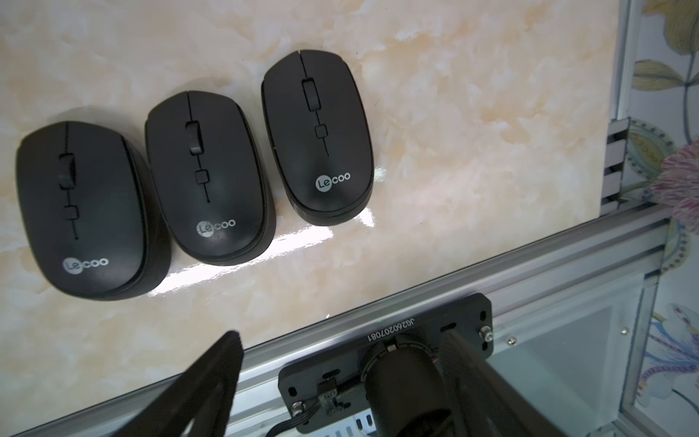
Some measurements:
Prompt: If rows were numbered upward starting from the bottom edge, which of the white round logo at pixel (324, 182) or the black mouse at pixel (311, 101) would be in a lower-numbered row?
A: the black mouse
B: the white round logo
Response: B: the white round logo

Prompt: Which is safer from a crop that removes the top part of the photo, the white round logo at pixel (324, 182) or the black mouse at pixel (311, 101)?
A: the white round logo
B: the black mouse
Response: A: the white round logo

